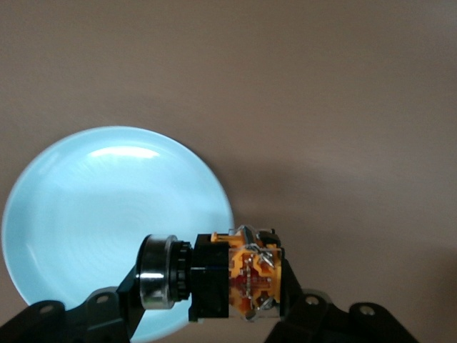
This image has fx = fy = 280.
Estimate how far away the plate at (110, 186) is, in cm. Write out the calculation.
Actual size ≈ 17.2 cm
Edge pixels: (4, 255), (198, 158)
Apparent size = √((198 - 4)² + (255 - 158)²) = 217 px
Depth = focal length · actual size / apparent size = 280 · 17.2 / 217 = 22.2 cm
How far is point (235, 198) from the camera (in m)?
0.259
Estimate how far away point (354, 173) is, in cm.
27.3
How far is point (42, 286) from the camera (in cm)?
23.1
